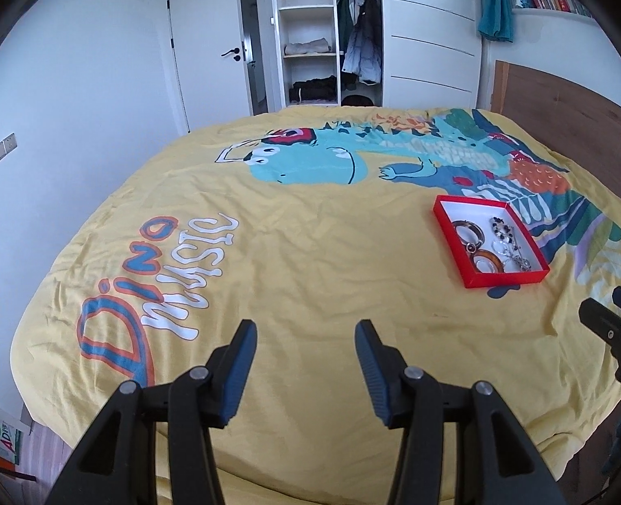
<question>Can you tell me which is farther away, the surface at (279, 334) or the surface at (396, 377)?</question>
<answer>My answer is the surface at (279, 334).</answer>
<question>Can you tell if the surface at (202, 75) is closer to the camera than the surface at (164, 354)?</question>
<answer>Nope</answer>
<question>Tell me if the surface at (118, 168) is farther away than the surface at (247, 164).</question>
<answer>Yep</answer>
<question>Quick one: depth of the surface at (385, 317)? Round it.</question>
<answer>About 12 inches from the camera.</answer>
